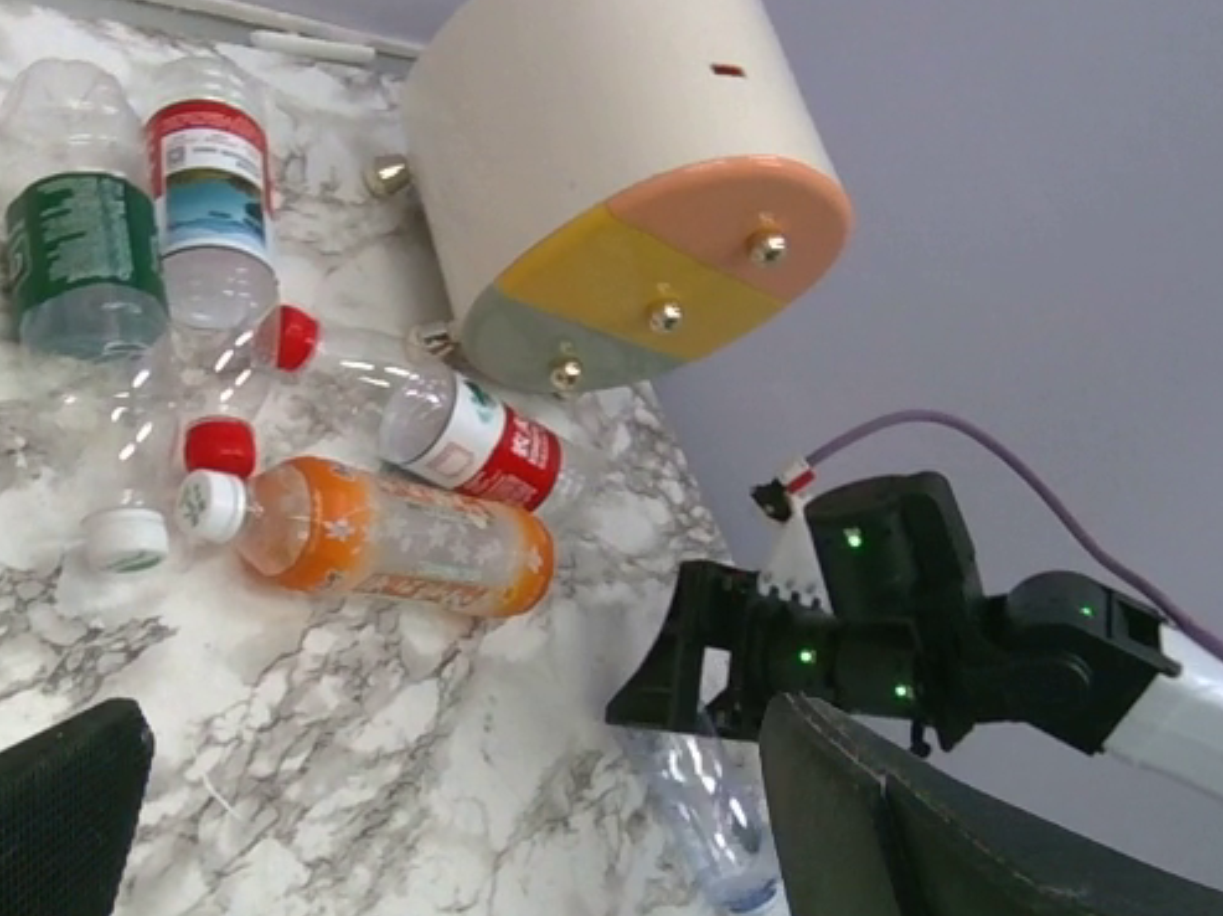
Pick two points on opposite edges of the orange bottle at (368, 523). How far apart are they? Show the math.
Physical size ≈ 5.6 cm
Endpoints: (351, 591), (380, 478)
Apparent size = sqrt((380 - 351)^2 + (591 - 478)^2) = 117 px
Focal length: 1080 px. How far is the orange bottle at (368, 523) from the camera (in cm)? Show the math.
Distance from the camera = focal length * physical size / apparent size = 1080 * 5.6 / 117 = 51.7 cm
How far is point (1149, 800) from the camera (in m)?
0.84
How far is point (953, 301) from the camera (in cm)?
82.0
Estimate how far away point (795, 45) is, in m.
0.84
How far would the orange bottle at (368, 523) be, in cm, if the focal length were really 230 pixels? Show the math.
Distance from the camera = focal length * physical size / apparent size = 230 * 5.6 / 117 = 11.0 cm
